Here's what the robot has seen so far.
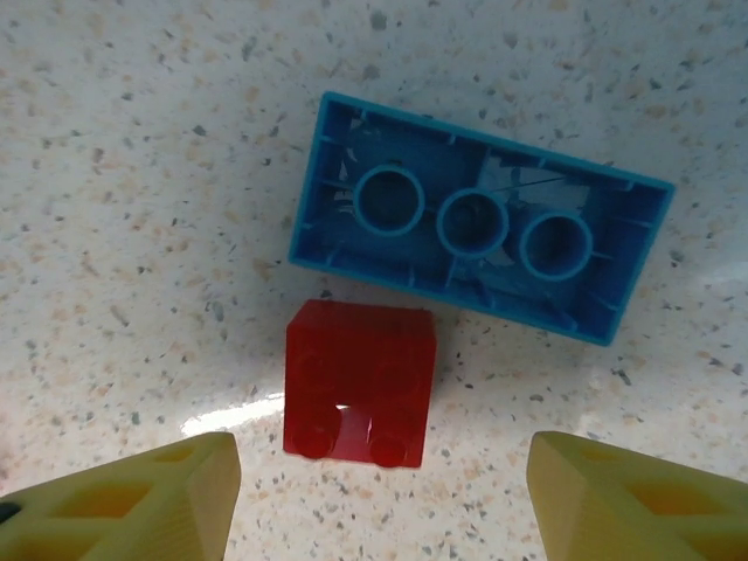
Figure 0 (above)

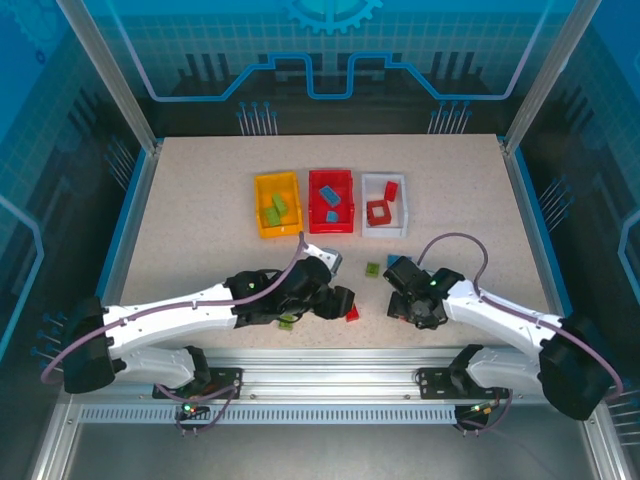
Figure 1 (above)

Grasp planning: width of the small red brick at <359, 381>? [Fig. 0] The real-world width of the small red brick at <359, 381> is close to 3.1 cm.
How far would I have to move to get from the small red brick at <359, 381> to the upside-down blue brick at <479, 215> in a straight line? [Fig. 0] The small red brick at <359, 381> and the upside-down blue brick at <479, 215> are 4.3 cm apart.
